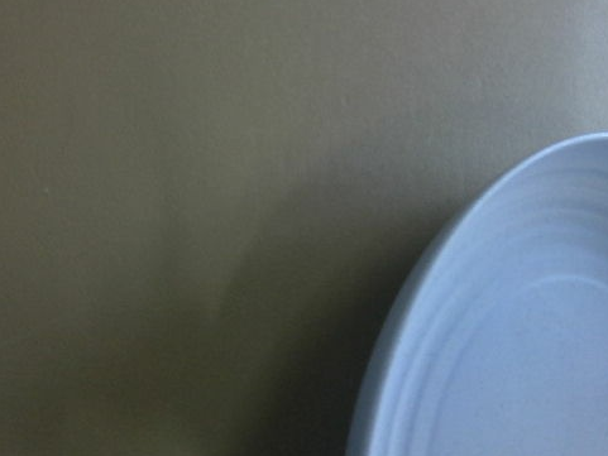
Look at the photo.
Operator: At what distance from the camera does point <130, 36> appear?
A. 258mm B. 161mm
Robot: B. 161mm
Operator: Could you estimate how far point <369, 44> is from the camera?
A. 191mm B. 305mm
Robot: A. 191mm
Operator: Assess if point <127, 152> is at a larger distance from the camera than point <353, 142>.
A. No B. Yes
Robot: A. No
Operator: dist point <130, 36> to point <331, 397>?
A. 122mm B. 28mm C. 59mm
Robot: A. 122mm
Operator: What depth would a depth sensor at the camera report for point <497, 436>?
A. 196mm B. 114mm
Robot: A. 196mm
